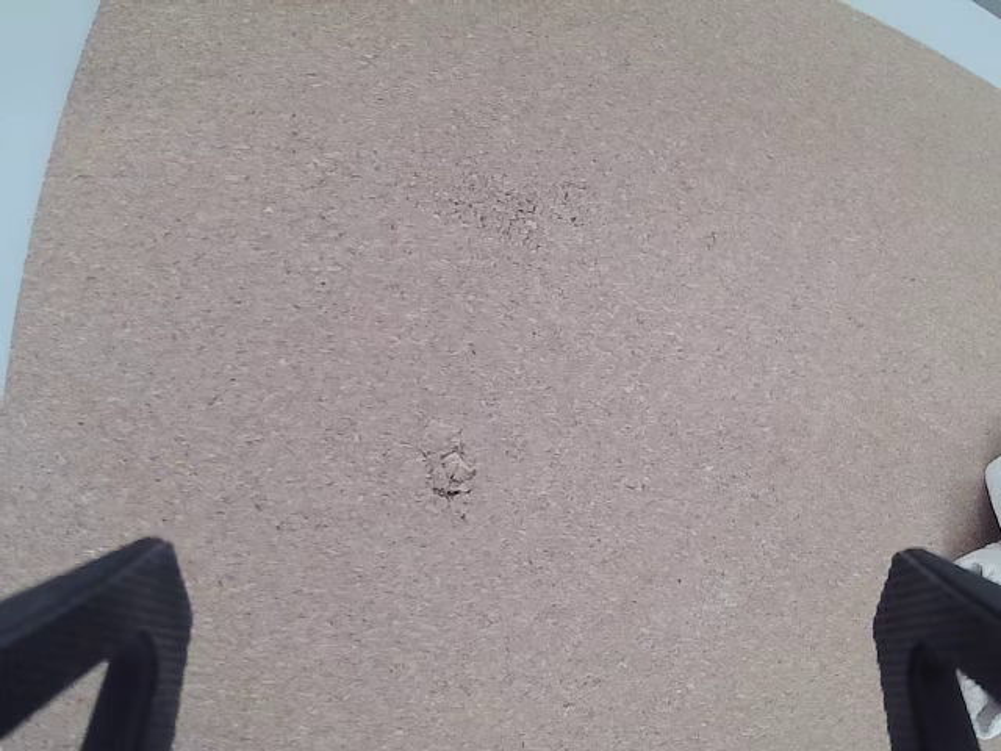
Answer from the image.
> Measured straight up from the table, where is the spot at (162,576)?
112 millimetres
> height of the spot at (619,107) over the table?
0 millimetres
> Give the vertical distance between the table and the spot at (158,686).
115 millimetres
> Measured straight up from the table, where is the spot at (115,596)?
123 millimetres
